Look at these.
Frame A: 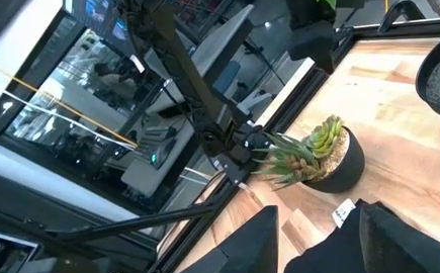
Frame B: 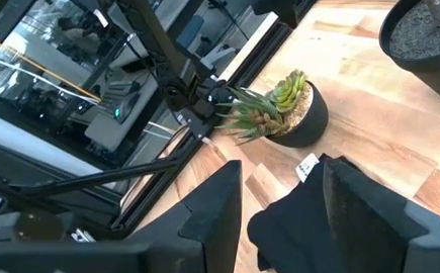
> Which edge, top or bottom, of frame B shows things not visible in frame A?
bottom
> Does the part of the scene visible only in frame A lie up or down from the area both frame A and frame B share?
up
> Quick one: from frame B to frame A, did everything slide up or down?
down
